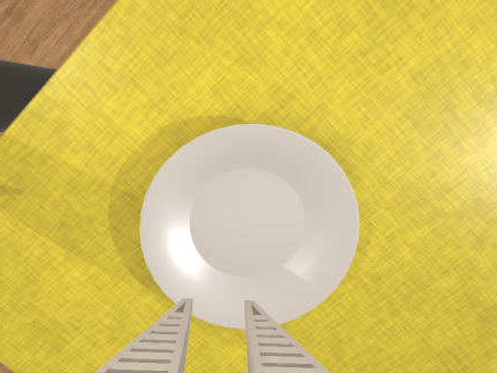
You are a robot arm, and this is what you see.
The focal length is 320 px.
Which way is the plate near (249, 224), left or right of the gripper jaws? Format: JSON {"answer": "right"}
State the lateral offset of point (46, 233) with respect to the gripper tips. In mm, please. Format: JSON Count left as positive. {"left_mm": 155}
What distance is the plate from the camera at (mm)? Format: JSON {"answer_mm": 280}
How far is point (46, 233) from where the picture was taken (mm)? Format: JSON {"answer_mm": 285}
